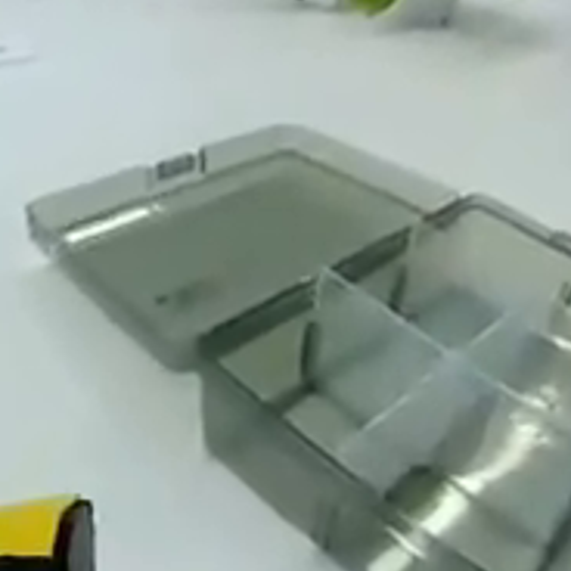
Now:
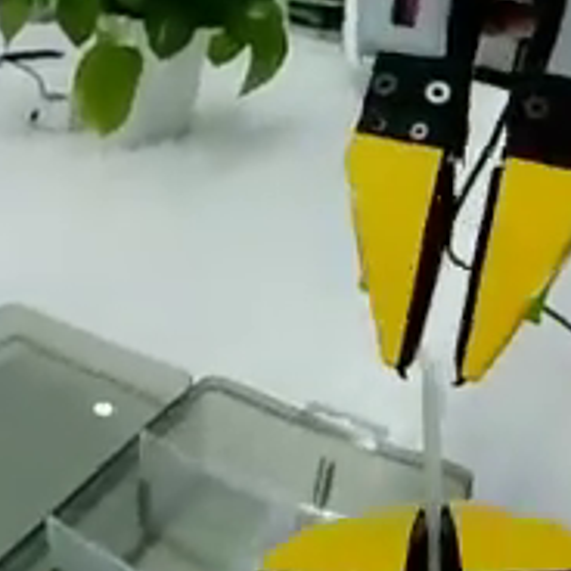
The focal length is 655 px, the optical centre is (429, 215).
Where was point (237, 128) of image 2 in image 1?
[497, 24]
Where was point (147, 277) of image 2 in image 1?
[410, 131]
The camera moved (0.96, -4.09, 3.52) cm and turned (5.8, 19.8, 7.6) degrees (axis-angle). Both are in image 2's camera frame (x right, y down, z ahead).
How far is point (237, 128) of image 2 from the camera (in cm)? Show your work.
In image 1: (497, 24)
Lens distortion: too large to triangulate
Estimated depth ~ 77.1 cm
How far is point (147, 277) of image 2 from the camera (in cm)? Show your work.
In image 1: (410, 131)
Lens distortion: too large to triangulate
Estimated depth ~ 39.5 cm
